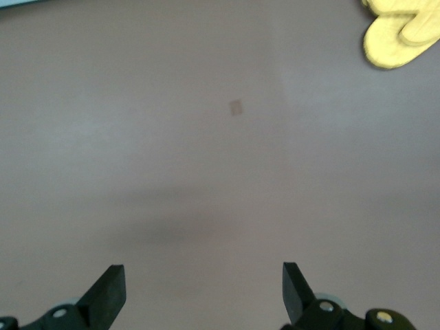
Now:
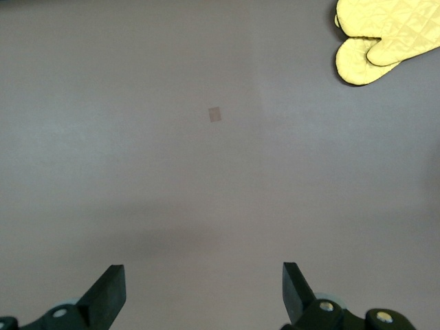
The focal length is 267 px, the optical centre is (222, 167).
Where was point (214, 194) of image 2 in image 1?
[239, 189]
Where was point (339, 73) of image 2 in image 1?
[368, 56]
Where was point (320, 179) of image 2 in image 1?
[349, 170]
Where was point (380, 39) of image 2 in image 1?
[415, 15]
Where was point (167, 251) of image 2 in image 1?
[194, 247]
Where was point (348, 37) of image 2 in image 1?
[377, 16]
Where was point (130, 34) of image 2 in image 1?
[146, 30]
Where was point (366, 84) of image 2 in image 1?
[399, 66]
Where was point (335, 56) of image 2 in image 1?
[364, 38]
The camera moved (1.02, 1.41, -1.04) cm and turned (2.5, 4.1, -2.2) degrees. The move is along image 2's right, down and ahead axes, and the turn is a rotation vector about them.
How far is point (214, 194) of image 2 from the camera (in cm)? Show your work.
Same point in image 1: (239, 189)
Lens distortion: small
Corrected for the turn = (239, 189) rotated by (-2.5, -4.1, 2.2) degrees = (219, 201)
Shift in y = 201 - 194 = 7 px, too small to triangulate
Depth by eye ~ 57.4 cm
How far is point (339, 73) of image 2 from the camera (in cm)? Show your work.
Same point in image 1: (368, 56)
Lens distortion: small
Corrected for the turn = (368, 56) rotated by (-2.5, -4.1, 2.2) degrees = (346, 78)
Shift in x = 346 - 339 = 7 px, too small to triangulate
Depth by eye ~ 53.8 cm
